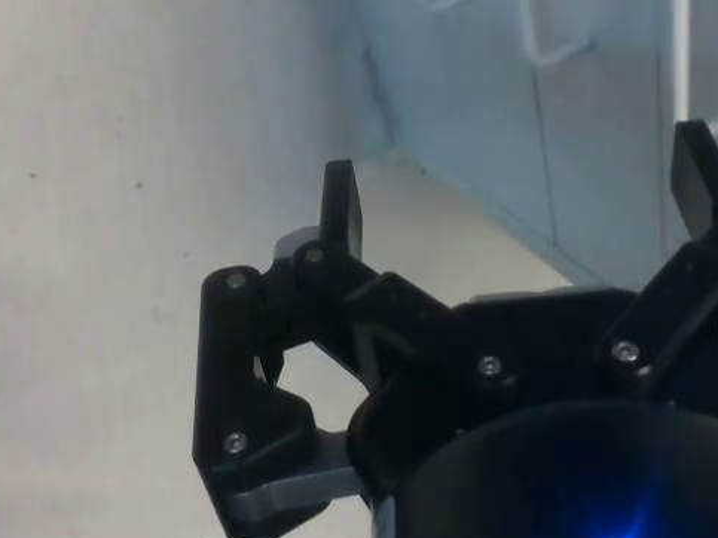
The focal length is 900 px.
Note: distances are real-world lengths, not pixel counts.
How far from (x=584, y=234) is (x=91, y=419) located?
34.0cm

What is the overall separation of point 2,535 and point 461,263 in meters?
0.360

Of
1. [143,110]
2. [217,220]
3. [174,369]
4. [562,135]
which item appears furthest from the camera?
[174,369]

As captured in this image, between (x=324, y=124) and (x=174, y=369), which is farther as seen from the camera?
(x=174, y=369)

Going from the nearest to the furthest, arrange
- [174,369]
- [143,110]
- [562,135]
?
[562,135] → [143,110] → [174,369]

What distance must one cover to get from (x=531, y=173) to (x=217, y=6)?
19.1cm

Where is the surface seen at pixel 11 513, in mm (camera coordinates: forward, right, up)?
(587, -222, -156)

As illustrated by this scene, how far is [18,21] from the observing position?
445 mm

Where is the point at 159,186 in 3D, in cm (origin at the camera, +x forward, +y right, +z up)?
(52.2, -11.3, 4.7)

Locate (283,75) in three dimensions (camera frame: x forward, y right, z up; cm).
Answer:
(52.3, -4.3, 11.1)

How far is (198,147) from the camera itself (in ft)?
1.708

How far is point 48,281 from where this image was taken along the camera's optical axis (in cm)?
51.9

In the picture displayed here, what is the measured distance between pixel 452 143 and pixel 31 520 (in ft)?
1.202

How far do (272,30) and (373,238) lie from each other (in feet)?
0.537

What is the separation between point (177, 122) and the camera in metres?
0.507

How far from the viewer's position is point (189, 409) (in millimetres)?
614

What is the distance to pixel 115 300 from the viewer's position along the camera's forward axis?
0.545 metres

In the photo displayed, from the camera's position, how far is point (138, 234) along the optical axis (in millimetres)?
531

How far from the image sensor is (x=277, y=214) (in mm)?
568

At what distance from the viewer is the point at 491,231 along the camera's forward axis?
662 millimetres

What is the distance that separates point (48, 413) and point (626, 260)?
0.365 metres

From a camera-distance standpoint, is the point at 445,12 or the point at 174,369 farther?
the point at 174,369

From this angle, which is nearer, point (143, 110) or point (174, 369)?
point (143, 110)
